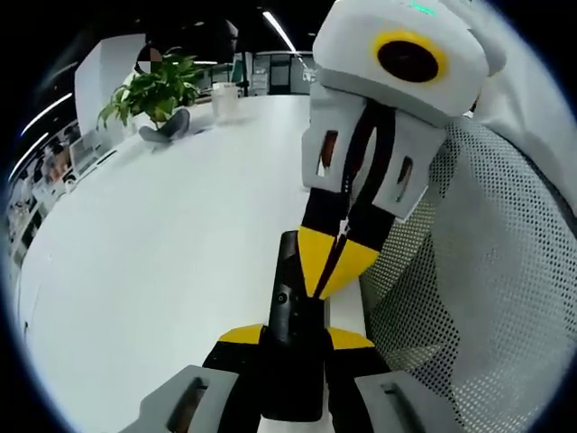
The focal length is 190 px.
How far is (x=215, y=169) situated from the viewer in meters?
0.290

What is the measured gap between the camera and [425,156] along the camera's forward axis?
0.270 ft

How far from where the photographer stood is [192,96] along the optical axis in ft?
1.579

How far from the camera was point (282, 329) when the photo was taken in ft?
0.360

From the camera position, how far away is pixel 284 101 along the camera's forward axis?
0.886m

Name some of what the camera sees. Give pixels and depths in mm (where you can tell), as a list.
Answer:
- potted plant (153, 88)
- white table (162, 244): 176 mm
- black remote control (288, 290): 129 mm
- white cup (223, 98): 419 mm

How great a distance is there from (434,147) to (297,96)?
4.510ft

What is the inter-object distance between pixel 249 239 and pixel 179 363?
0.134 meters

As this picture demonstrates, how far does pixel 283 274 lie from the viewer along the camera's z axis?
0.134 metres

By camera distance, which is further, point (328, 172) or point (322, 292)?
point (322, 292)

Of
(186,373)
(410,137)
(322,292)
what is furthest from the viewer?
(322,292)

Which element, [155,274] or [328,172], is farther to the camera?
[155,274]

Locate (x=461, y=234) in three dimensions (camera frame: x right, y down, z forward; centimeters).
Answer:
(14.4, 0.2, 12.3)

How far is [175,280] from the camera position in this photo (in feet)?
0.483

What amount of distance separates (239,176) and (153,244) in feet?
0.523

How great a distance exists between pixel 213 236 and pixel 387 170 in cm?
17.2

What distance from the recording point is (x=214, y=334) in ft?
0.392

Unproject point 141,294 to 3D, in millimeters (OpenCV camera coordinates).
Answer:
(-153, 60, 131)
